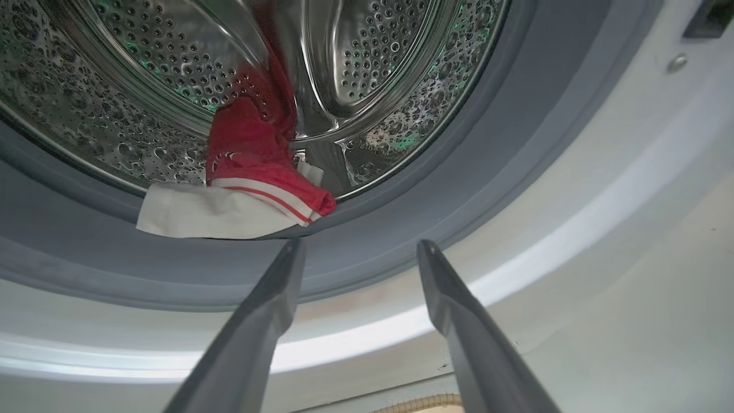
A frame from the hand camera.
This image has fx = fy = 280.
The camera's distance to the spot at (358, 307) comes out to 8 inches.
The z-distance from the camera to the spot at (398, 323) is 8 inches.
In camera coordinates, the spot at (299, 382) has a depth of 9 inches.
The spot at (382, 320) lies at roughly 8 inches from the camera.
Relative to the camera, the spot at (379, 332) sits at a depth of 8 inches.
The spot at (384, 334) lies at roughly 8 inches from the camera.
